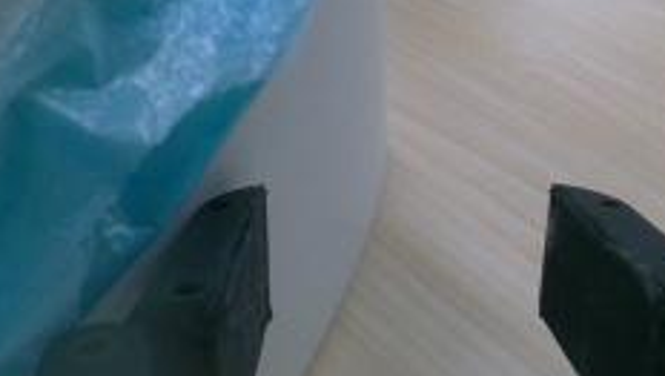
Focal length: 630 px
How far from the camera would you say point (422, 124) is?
~0.240 m.
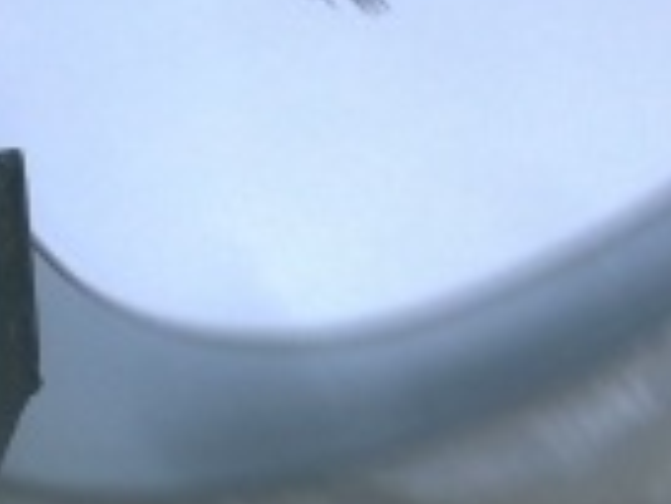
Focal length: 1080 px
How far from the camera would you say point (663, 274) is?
~0.166 m.
